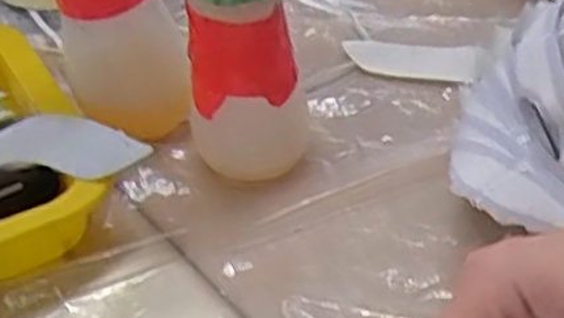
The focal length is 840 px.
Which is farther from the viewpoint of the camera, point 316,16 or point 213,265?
point 316,16

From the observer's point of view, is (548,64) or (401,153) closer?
(548,64)

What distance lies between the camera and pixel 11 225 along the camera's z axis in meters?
0.403

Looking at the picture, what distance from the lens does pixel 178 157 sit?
1.651ft

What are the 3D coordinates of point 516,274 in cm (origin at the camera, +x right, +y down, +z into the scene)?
(6.9, 3.4, 24.0)

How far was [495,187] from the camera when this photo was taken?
1.278ft

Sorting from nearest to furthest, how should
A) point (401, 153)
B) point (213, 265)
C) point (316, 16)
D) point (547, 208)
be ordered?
point (547, 208) → point (213, 265) → point (401, 153) → point (316, 16)

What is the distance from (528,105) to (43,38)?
12.93 inches

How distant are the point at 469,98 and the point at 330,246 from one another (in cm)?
11.5

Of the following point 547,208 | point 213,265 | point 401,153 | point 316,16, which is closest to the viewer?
point 547,208

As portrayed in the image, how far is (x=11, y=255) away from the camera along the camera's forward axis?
16.85 inches

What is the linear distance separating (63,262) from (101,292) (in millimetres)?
35

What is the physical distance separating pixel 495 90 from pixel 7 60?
28.7 centimetres

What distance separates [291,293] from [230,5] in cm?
14.2

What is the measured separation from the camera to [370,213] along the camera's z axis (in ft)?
1.487

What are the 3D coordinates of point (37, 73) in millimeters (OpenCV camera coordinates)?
(-143, -49, 527)

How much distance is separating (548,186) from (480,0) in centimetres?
25.6

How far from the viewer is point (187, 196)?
1.530 feet

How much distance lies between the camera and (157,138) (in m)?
0.521

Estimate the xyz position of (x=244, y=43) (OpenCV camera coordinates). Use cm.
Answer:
(-1.8, -5.7, 42.9)

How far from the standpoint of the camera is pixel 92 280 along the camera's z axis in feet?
1.374

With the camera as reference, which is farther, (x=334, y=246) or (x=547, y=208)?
(x=334, y=246)

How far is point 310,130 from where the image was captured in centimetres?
51.0
